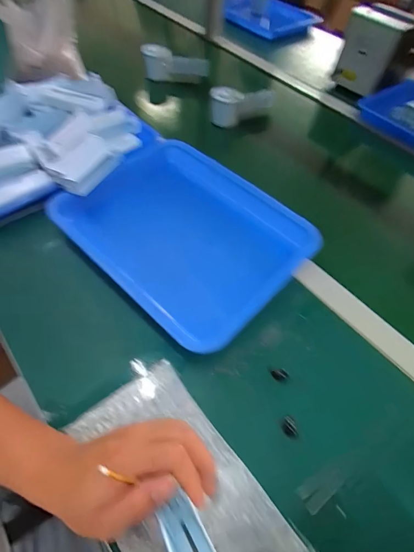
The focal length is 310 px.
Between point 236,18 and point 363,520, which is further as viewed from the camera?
point 236,18

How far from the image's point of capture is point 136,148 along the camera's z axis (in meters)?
0.538

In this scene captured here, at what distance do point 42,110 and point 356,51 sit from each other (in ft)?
2.310

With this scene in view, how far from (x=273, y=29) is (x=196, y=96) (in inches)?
21.16

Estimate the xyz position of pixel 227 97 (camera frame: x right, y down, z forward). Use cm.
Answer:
(4.1, -35.6, 61.5)

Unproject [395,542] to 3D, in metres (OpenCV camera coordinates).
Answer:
(0.168, 0.238, 0.274)

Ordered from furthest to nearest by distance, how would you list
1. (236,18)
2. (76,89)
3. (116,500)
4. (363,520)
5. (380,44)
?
(236,18)
(380,44)
(76,89)
(363,520)
(116,500)

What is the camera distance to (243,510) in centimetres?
27.9

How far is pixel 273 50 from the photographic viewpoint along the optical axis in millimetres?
1038

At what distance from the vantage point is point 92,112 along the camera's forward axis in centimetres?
54.7

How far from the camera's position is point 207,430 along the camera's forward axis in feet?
1.030

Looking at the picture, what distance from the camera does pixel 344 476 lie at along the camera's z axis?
0.305 m

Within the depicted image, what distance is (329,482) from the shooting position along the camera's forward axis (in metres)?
0.303

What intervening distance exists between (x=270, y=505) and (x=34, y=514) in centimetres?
27.8

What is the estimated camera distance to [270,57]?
3.431 ft

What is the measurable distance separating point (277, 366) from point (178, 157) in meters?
0.376

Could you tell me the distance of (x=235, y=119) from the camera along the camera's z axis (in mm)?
657

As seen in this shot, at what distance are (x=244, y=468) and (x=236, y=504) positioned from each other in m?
0.031

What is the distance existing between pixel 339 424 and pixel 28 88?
69.0 centimetres

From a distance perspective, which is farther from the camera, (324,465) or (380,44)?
(380,44)

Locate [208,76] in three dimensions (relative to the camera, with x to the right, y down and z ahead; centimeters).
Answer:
(0.3, -49.5, 76.2)

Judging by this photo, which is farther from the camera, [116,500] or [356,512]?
[356,512]

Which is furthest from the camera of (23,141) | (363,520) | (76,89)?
(76,89)
